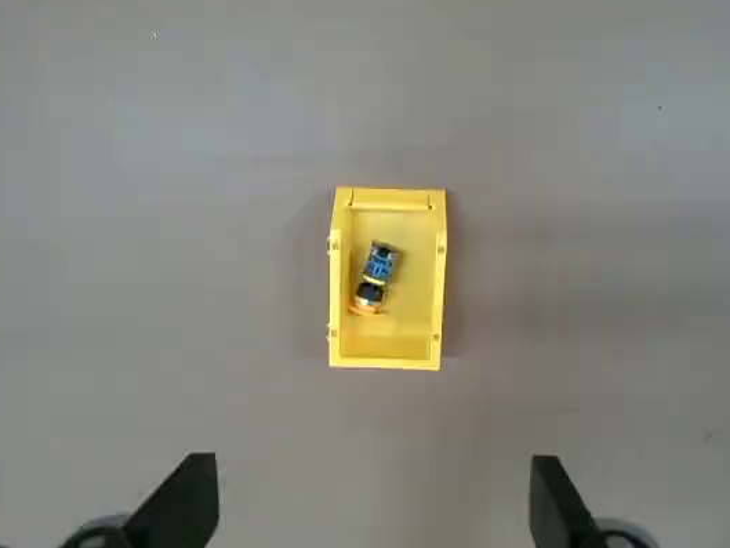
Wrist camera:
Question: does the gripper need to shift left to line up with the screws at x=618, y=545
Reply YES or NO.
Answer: NO

